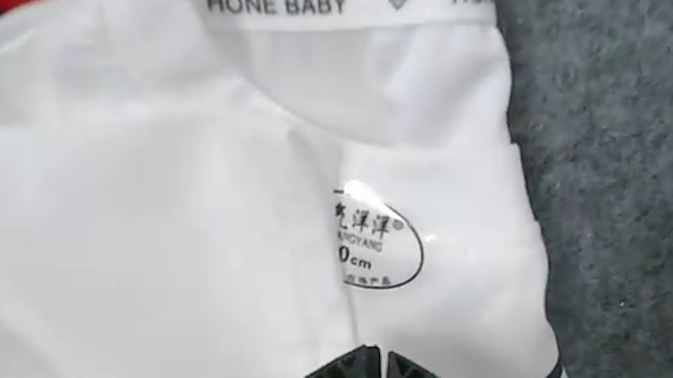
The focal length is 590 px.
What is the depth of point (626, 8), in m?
0.139
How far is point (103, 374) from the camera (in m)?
0.140
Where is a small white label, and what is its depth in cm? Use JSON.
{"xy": [380, 249], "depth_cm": 13.1}
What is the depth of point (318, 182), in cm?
12.8
